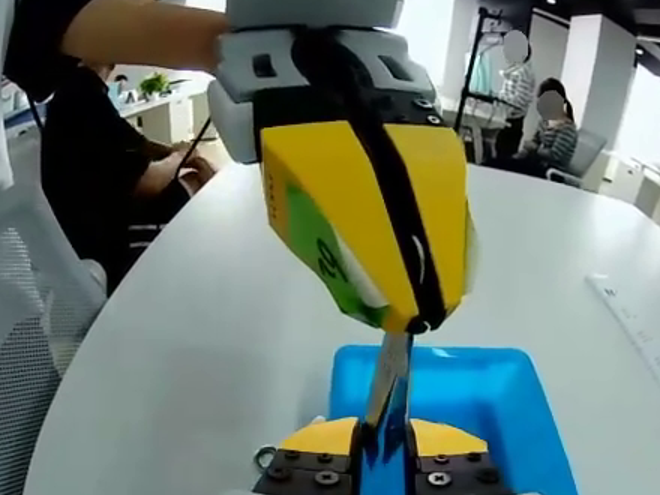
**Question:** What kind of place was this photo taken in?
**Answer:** It was taken indoors in a bright, office-like room.

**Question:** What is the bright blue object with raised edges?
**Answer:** A shallow tray or bin

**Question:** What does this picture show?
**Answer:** A yellow and black robotic gripper holds a thin, shiny item above a blue tray on a white table, with people seated and standing in the background.

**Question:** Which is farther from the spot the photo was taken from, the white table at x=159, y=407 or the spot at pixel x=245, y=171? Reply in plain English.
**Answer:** Of the white table at x=159, y=407 and the spot at pixel x=245, y=171, the one farther from the camera is the spot at pixel x=245, y=171.

